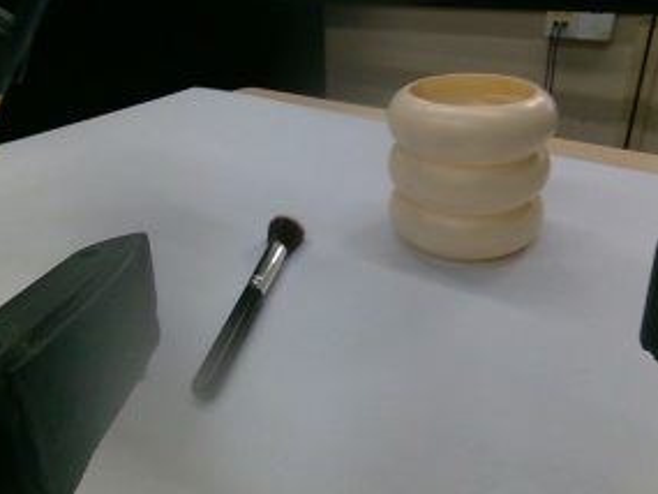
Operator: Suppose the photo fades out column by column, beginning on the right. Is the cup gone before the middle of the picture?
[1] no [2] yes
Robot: 2
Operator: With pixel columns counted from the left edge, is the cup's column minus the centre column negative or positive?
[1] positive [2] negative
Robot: 1
